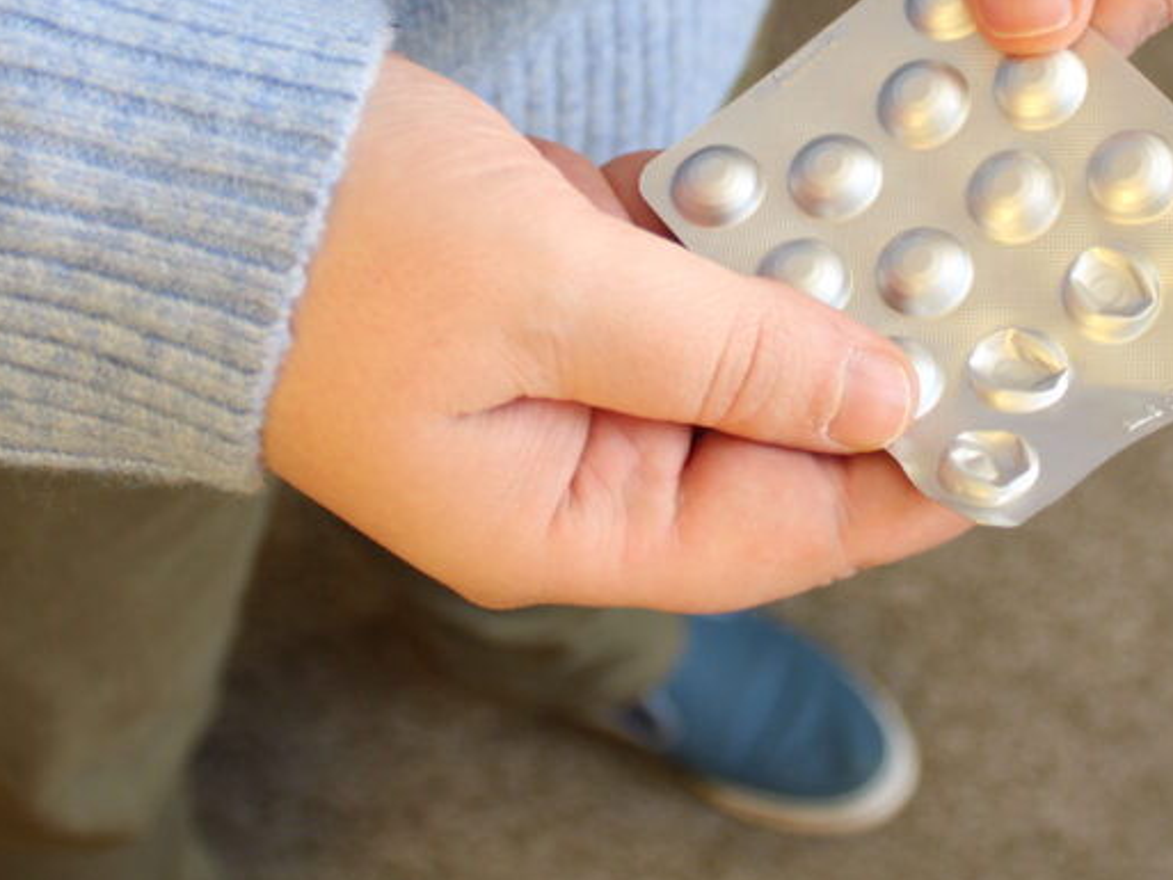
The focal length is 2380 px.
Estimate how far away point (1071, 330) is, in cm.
48.1
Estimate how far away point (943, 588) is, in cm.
89.3
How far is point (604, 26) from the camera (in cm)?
55.1
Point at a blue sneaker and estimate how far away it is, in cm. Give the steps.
Pixel: (776, 730)
Opposite edges: (655, 689), (918, 785)
Apparent size = √((918 - 655)² + (785 - 689)²) = 280 px
True size ≈ 10.0 cm
Distance from the camera = focal length · true size / apparent size = 2380 · 10.0 / 280 = 85.0 cm
